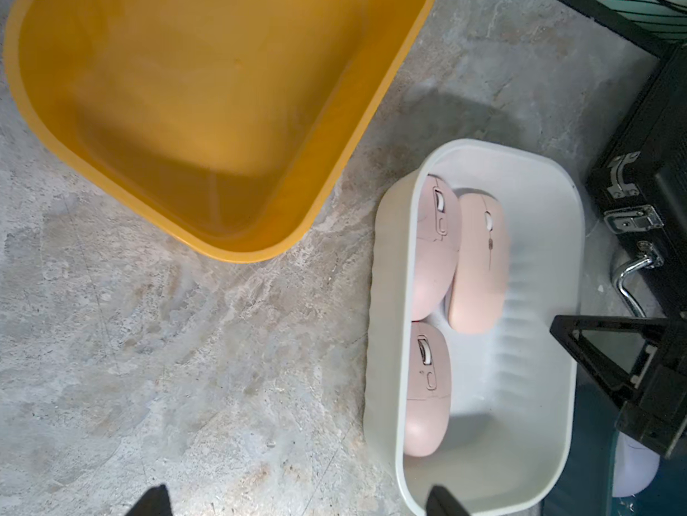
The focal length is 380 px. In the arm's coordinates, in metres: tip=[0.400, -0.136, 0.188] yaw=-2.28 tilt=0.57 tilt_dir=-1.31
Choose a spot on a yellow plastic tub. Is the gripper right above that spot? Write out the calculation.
Yellow plastic tub: pixel (200, 66)
Spot straight below the gripper: (209, 363)
Gap right in the picture: about -0.005 m
Gap up in the picture: about 0.189 m
Picture right, in the arm's axes = (cos(yaw), sin(yaw)) = (cos(-2.28), sin(-2.28)) = (-0.651, -0.759)
Picture up, in the arm's axes = (-sin(yaw), cos(yaw)) = (0.759, -0.651)
Move = gap right * picture right + gap up * picture up = -0.005 * (-0.651, -0.759) + 0.189 * (0.759, -0.651) = (0.147, -0.119) m
New position = tip + move = (0.400, -0.136) + (0.147, -0.119) = (0.547, -0.255) m
Length of the move = sqrt(0.147^2 + (-0.119)^2) = 0.189 m
Lined up (within 0.02 m)? 0.189 >= 0.02, so no
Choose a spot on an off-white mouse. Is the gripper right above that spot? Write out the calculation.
Off-white mouse: pixel (427, 365)
Spot straight below the gripper: (209, 363)
Gap right in the picture: about 0.168 m
Gap up in the picture: about -0.010 m
Picture right, in the arm's axes = (cos(yaw), sin(yaw)) = (cos(-2.28), sin(-2.28)) = (-0.651, -0.759)
Picture up, in the arm's axes = (-sin(yaw), cos(yaw)) = (0.759, -0.651)
Move = gap right * picture right + gap up * picture up = 0.168 * (-0.651, -0.759) + (-0.010) * (0.759, -0.651) = (-0.117, -0.121) m
New position = tip + move = (0.400, -0.136) + (-0.117, -0.121) = (0.283, -0.257) m
Length of the move = sqrt((-0.117)^2 + (-0.121)^2) = 0.168 m
Lined up (within 0.02 m)? 0.168 >= 0.02, so no
